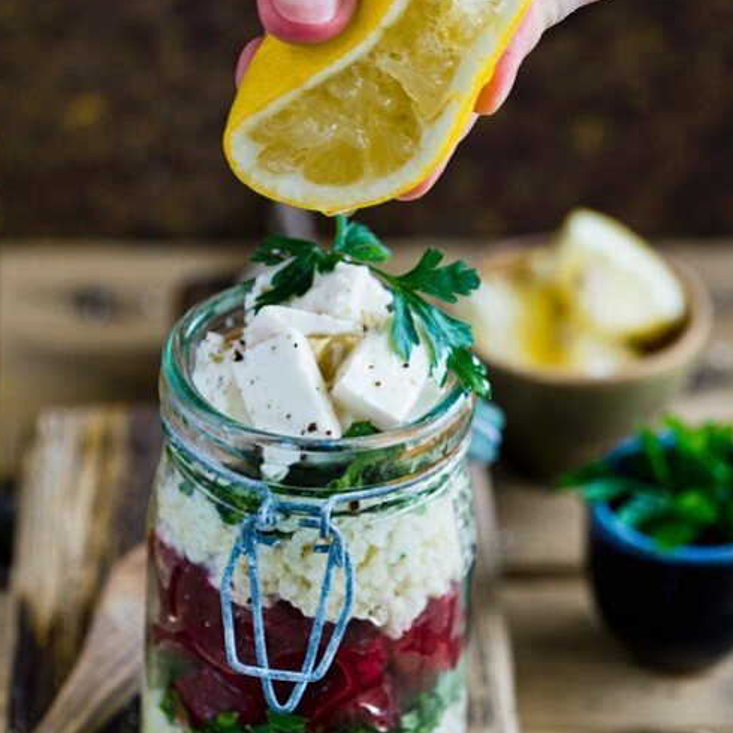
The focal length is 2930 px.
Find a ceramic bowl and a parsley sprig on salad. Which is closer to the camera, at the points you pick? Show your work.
Ceramic bowl: pixel (588, 401), depth ≈ 90.1 cm
Parsley sprig on salad: pixel (401, 287), depth ≈ 70.8 cm
Compare the depths: 70.8 < 90.1
Closer to the camera: parsley sprig on salad
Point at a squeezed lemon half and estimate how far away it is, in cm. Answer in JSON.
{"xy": [388, 66], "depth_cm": 67.5}
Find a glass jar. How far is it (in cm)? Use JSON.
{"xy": [304, 627], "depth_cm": 69.9}
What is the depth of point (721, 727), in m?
0.830
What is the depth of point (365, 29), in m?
0.665
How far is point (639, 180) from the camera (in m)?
1.081
